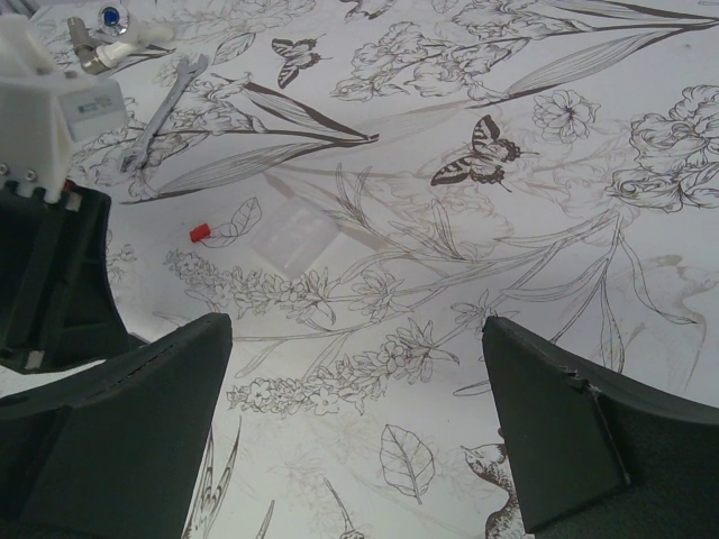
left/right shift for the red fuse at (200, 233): left by 5.7 in
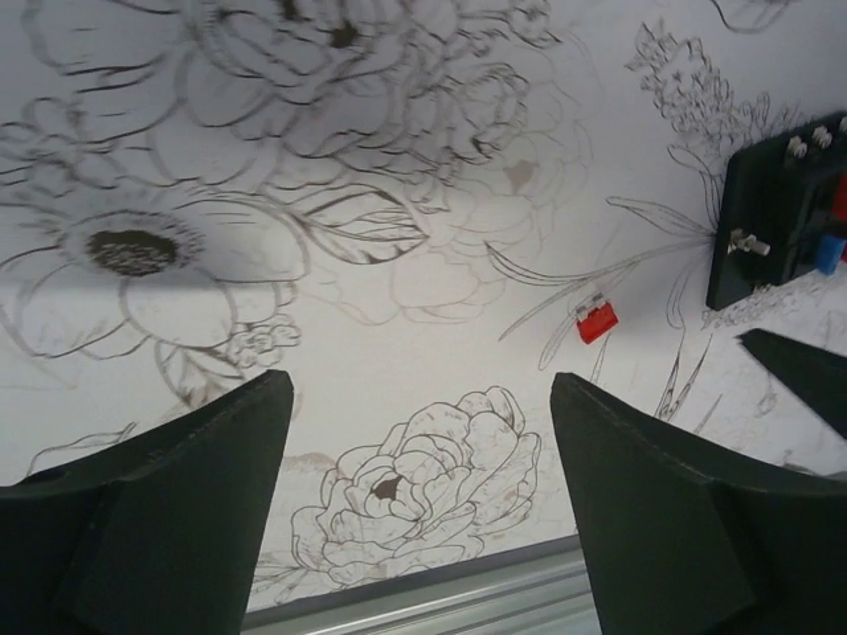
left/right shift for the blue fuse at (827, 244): right by 7.8 in
